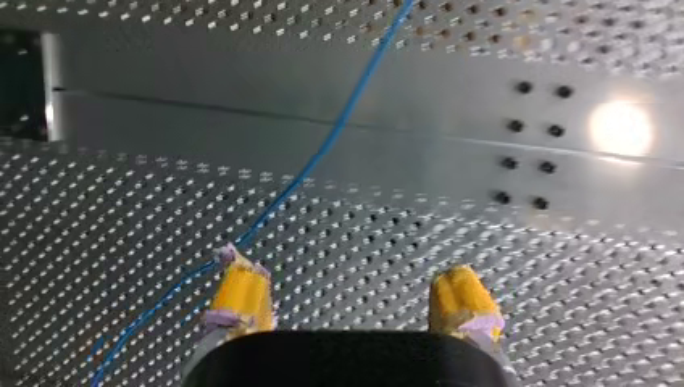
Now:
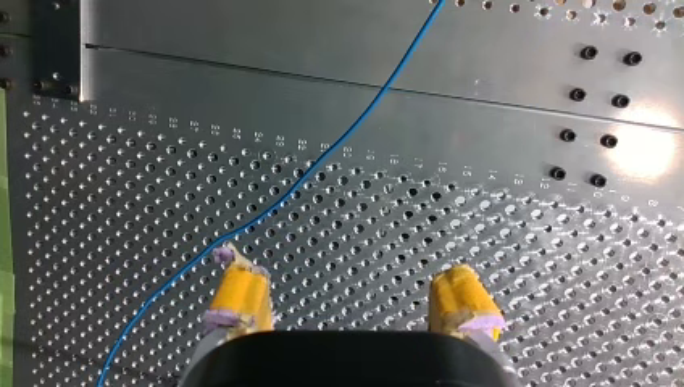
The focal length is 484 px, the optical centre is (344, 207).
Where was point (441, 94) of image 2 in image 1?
[393, 127]
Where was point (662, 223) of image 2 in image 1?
[602, 240]
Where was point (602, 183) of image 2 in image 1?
[545, 205]
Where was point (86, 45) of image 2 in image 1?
[52, 89]
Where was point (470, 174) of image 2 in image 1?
[424, 201]
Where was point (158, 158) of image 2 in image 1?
[128, 193]
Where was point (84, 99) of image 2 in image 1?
[54, 139]
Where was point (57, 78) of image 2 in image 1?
[25, 120]
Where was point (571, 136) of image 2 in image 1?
[513, 164]
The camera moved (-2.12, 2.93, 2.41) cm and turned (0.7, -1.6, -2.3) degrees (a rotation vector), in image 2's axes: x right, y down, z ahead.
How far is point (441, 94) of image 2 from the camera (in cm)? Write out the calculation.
Same point in image 1: (393, 127)
Lens distortion: small
Corrected for the turn = (393, 127) rotated by (-0.7, 1.6, 2.3) degrees = (410, 135)
Shift in y = 135 − 94 = 41 px
Pixels from centre = 135 − 207 = -72 px
Depth = (focal length × move down − pixels from centre × move ahead) ÷ shift = (484 × 2.93 − (-72) × 2.41) ÷ 41 = (1418.12 − (-173.52)) ÷ 41 = 1591.64 ÷ 41 = 38.8 cm
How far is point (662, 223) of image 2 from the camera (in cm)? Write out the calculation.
Same point in image 1: (602, 240)
Lens distortion: small
Corrected for the turn = (602, 240) rotated by (-0.7, 1.6, 2.3) degrees = (618, 257)
Shift in x = 618 − 662 = -44 px
Pixels from centre = 618 − 344 = 274 px
Depth = (focal length × move right − pixels from centre × move ahead) ÷ shift = (484 × (-2.12) − 274 × 2.41) ÷ (-44) = (-1026.08 − 660.34) ÷ (-44) = -1686.42 ÷ (-44) = 38.3 cm
